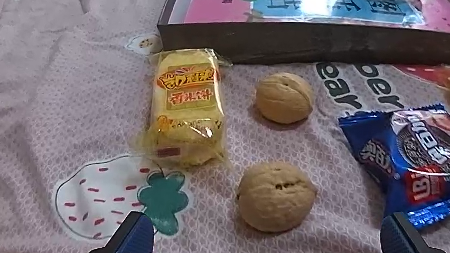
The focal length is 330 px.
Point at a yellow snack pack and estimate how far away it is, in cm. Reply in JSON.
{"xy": [185, 135], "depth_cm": 15.4}
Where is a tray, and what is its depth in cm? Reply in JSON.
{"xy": [253, 23], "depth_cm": 21.9}
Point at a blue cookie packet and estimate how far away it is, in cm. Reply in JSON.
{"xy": [420, 157], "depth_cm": 15.0}
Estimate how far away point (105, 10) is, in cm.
28.9
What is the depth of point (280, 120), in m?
0.19
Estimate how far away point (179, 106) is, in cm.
16.5
